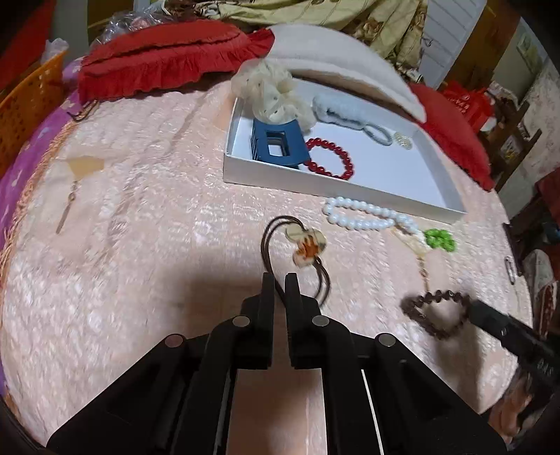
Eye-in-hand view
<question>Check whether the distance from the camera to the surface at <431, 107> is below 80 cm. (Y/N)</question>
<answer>Y</answer>
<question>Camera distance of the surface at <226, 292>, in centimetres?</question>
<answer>14.5 cm</answer>
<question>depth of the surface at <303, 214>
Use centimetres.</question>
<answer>19.3 cm</answer>
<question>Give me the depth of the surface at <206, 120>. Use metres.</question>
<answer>0.219 m</answer>
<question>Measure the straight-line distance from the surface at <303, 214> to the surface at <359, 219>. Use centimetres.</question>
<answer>6.2 cm</answer>
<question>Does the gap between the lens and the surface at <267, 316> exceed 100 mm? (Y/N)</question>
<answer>N</answer>
